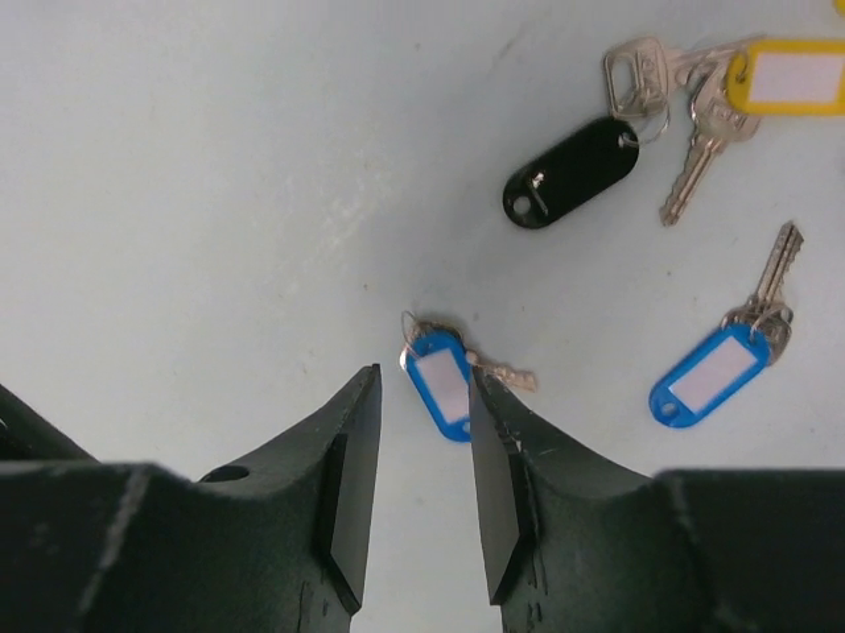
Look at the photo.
Is the black tag at column 588, row 161 less than 12 cm from where the fingers end? (yes/no)
Answer: Yes.
Can you confirm the yellow-tagged key at column 779, row 75 lies to the right of the end effector? (yes/no)
Answer: Yes.
Along the direction of approach, how far does the yellow-tagged key at column 779, row 75 lie ahead of the tips, in centimeters? Leave out the unit.
Answer: 8.2
Would the hand remain short of the small blue tag at column 732, row 355 following a 5 cm forward move along its axis? (yes/no)
Answer: No.
